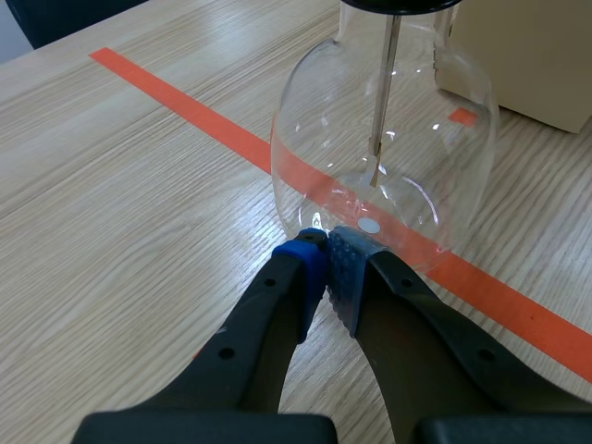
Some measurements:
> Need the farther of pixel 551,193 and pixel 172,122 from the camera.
Pixel 172,122
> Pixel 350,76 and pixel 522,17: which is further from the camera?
Pixel 522,17
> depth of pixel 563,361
14.8 centimetres
